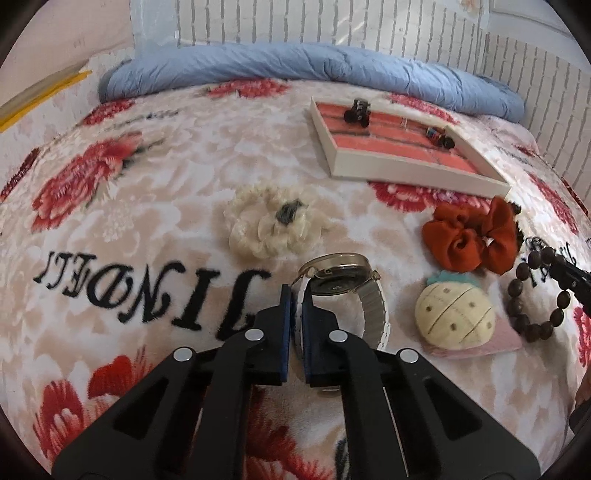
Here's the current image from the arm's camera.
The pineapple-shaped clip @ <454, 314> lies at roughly 10.6 cm from the camera.
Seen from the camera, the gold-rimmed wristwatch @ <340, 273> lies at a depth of 11.9 cm.
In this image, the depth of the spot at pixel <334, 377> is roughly 6.1 cm.
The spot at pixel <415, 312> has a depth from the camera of 13.3 cm.
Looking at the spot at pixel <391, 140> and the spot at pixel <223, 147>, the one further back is the spot at pixel <391, 140>.
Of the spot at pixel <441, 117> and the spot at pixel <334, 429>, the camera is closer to the spot at pixel <334, 429>.
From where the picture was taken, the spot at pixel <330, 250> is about 18.1 cm away.
